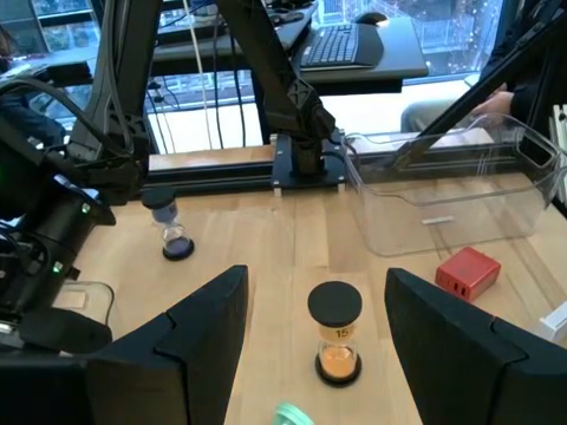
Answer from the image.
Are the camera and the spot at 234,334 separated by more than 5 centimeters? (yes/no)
Yes
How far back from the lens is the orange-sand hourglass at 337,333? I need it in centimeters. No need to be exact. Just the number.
32
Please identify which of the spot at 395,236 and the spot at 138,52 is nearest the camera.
spot at 138,52
